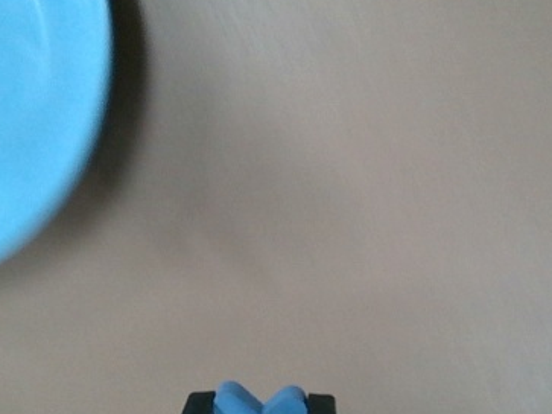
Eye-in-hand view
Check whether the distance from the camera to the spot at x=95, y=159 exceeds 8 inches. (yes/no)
yes
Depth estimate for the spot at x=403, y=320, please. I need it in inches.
9.6 inches
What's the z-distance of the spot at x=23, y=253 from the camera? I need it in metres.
0.270 metres
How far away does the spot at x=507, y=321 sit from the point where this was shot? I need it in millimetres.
238 millimetres
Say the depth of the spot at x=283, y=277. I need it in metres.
0.252 metres
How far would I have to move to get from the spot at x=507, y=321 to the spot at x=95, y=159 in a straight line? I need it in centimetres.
18.9 centimetres
